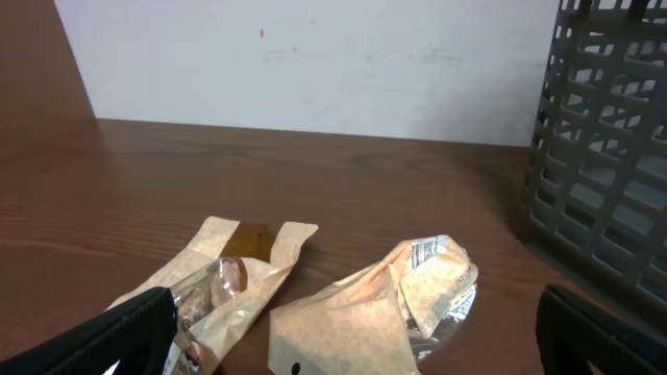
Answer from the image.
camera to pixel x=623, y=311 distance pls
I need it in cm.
28.7 cm.
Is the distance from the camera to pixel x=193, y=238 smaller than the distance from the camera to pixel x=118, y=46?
Yes.
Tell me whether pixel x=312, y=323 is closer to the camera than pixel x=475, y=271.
Yes.
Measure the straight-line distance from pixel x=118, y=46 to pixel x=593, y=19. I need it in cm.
67.7 cm.
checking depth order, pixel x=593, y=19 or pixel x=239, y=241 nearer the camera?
Pixel x=593, y=19.
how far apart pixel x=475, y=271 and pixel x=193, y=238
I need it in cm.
28.6 cm.
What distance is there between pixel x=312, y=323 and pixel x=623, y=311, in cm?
27.0 cm.
